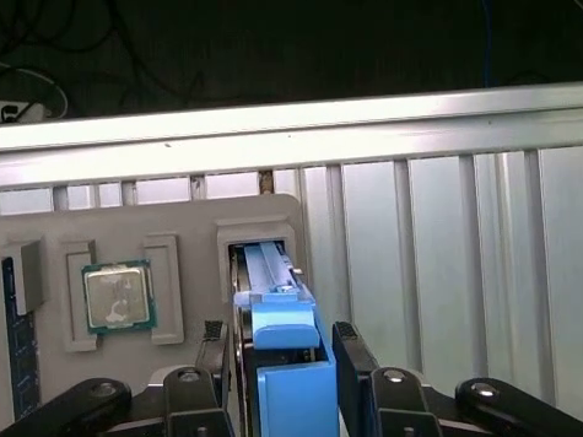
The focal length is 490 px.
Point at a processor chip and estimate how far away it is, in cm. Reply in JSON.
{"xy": [118, 296], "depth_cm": 26.1}
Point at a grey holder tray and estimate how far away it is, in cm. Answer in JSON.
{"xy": [111, 235], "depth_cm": 27.2}
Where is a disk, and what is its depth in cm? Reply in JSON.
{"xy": [281, 324], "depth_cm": 13.2}
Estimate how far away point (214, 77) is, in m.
1.108
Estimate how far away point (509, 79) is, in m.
1.141
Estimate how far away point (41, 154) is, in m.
0.280
